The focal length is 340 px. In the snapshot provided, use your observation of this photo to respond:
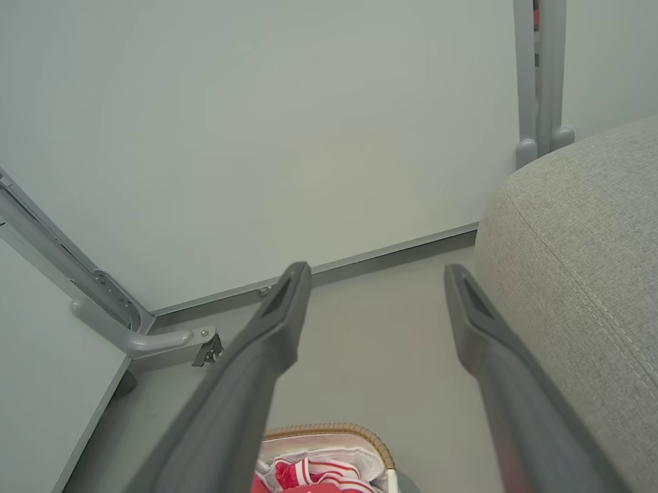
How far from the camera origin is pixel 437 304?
0.675 meters

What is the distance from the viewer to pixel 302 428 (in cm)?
43.1

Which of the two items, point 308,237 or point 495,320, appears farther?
point 308,237

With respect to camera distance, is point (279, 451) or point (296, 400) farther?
point (296, 400)

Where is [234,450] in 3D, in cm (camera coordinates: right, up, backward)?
(-1.7, -3.7, -6.3)

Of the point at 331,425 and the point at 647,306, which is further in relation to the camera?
the point at 331,425

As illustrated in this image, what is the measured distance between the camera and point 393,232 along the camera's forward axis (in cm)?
73.6

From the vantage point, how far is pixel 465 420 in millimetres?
493

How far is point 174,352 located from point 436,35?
2.801 feet

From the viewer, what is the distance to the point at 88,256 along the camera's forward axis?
2.637ft

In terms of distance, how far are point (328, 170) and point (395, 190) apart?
14.0 cm

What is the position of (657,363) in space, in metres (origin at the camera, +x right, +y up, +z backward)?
(0.192, -0.069, -0.173)

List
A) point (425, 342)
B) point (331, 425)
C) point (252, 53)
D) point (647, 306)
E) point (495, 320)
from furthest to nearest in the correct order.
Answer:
point (425, 342) > point (252, 53) > point (331, 425) > point (647, 306) > point (495, 320)

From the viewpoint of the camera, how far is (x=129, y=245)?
2.572 feet

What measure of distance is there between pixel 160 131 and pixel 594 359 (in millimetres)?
693

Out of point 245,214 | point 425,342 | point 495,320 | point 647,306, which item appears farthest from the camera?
point 245,214

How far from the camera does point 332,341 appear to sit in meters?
0.714

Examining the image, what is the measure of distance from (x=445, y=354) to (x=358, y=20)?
1.865ft

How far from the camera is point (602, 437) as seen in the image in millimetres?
194

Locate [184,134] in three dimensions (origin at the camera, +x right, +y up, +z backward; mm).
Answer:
(-256, 200, -626)

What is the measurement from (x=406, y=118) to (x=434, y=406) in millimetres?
492

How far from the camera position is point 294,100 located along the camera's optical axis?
58.1cm

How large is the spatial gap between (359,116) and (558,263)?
43.4 cm
